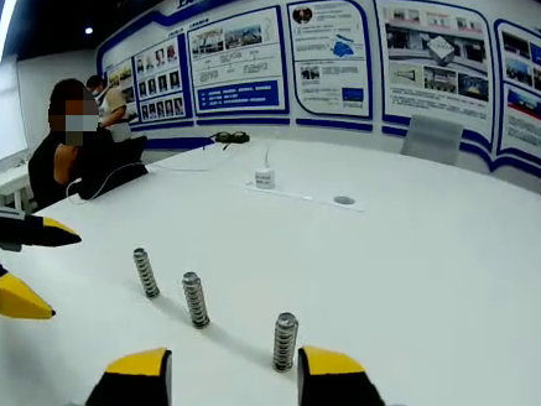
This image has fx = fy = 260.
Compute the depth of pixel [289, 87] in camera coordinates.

~221.3 cm

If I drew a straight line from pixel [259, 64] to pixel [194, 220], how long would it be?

~227.6 cm

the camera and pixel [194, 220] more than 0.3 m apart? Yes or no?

yes

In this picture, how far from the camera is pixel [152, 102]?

~315.3 cm

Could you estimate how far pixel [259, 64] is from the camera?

~225.0 cm

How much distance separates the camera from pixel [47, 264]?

~29.4 cm

